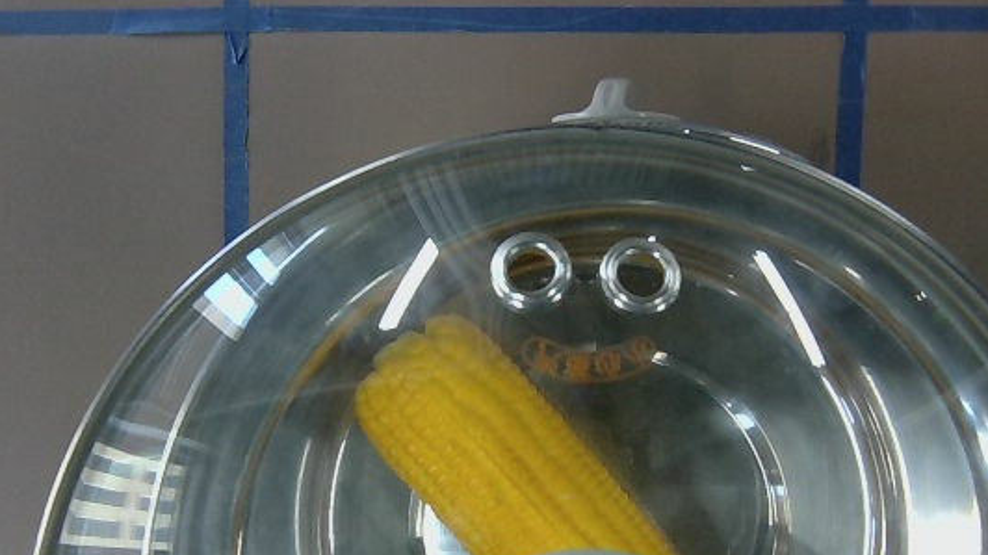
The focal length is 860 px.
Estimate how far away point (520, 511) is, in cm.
25.0
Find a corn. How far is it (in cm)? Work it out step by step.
Pixel: (500, 474)
Opposite edges: (457, 535), (573, 429)
Size in pixels = sqrt((573 - 457)**2 + (535 - 429)**2) = 157 px
Real size ~ 4.7 cm
Distance from the camera = focal length * real size / size in pixels = 860 * 4.7 / 157 = 25.7 cm
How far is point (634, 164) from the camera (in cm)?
21.3
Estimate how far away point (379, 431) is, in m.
0.260
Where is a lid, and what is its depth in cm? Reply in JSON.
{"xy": [166, 550], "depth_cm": 22.0}
